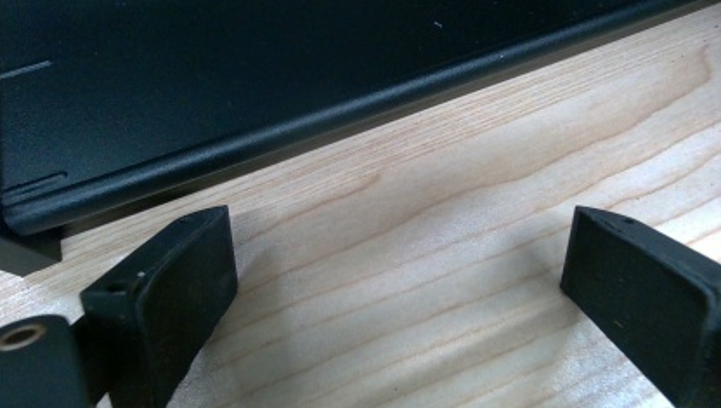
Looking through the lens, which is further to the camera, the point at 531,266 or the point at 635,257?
the point at 531,266

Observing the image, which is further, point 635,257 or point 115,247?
point 115,247

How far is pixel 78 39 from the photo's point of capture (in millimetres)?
209

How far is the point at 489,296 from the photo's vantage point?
0.519 feet

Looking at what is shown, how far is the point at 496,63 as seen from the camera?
0.195 metres

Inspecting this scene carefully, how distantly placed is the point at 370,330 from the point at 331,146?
0.302ft

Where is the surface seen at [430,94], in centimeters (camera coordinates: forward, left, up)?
(19.2, -3.6, 5.6)

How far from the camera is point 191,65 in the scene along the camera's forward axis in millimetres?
200

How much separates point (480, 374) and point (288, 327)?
0.257 ft

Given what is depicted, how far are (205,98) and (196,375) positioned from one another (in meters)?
0.129

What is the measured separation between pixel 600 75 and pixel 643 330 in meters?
0.175

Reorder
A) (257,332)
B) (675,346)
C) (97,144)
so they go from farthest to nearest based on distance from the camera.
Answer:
1. (97,144)
2. (257,332)
3. (675,346)

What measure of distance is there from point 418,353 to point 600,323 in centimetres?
6.7

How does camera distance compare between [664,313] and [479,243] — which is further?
[479,243]

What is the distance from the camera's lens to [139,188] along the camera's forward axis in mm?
170

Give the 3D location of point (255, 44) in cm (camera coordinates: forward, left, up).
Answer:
(20.6, 5.7, 8.8)

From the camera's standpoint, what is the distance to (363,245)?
169mm

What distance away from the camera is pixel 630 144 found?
190mm

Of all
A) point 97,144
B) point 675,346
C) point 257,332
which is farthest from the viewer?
point 97,144

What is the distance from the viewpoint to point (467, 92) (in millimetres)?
206

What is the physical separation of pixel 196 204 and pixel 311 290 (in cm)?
7.2

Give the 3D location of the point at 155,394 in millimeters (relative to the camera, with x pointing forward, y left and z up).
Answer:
(71, 39, -36)

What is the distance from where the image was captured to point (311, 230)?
0.567 ft
